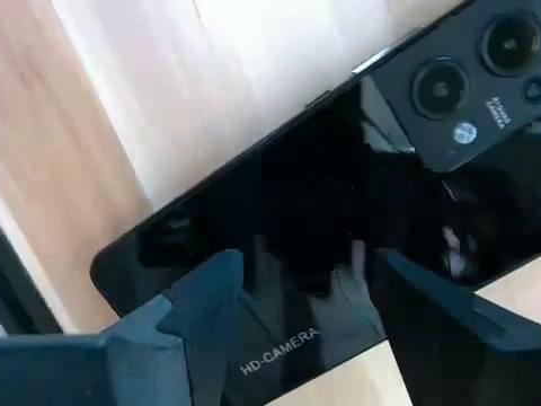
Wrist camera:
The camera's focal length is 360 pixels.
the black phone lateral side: Right
